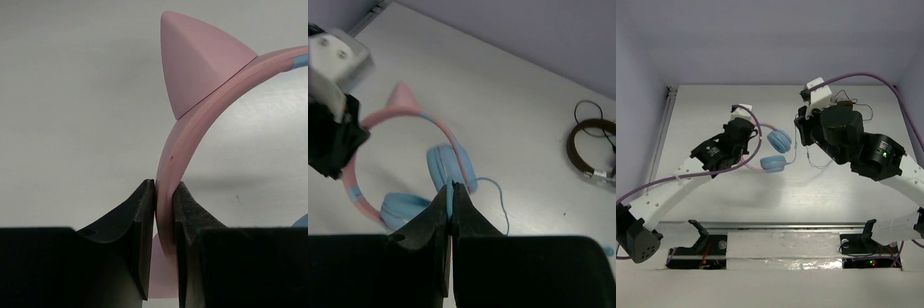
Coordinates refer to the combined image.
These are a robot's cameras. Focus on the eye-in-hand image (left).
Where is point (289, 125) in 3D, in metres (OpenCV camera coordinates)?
(0.184, -0.039, 0.326)

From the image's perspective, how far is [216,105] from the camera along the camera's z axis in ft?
0.35

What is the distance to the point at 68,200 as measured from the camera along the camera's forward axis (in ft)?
1.25

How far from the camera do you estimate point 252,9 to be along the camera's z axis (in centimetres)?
34.7

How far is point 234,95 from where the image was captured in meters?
0.11

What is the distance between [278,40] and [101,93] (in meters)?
0.27

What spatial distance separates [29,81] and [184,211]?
0.40 metres

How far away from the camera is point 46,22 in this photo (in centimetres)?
41.1

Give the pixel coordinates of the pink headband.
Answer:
(173, 151)

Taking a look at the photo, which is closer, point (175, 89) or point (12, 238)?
point (12, 238)

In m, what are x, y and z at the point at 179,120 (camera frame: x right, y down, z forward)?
(0.013, -0.017, 0.124)

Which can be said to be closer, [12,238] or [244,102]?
[12,238]

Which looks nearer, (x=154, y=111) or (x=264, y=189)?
(x=264, y=189)

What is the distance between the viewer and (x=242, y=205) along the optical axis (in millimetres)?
331

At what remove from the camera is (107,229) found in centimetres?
7.7

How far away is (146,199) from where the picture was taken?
11.0 centimetres

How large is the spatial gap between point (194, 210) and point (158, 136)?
10.69 inches

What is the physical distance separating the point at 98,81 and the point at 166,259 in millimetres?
316
